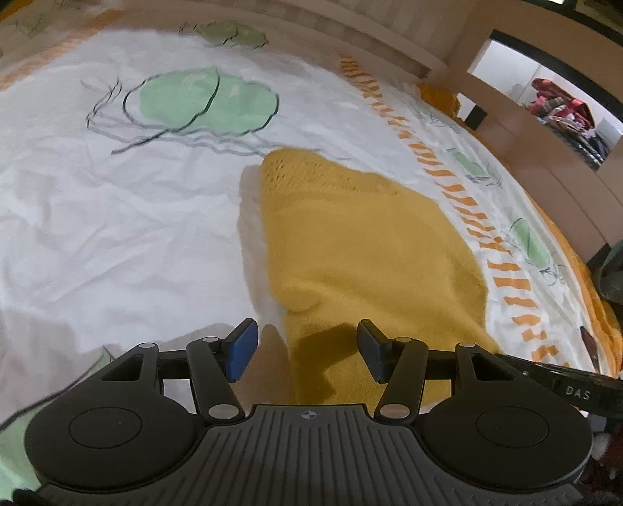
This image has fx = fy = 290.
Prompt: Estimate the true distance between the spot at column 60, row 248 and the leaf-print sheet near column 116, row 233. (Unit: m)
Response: 0.05

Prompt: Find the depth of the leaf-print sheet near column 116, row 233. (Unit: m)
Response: 0.18

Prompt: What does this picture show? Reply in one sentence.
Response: A black gripper is held over a bed with a patterned white sheet, on which a folded yellow cloth is lying.

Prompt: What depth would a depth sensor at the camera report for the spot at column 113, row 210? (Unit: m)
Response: 0.19

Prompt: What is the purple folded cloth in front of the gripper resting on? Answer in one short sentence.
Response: The folded cloth is yellow, not purple, and it rests on a patterned white sheet.

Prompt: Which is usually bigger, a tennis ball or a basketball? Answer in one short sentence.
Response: A basketball is usually bigger than a tennis ball.

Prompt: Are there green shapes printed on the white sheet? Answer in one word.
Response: Yes

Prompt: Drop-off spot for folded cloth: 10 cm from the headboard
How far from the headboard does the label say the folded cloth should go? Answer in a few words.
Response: 10 cm

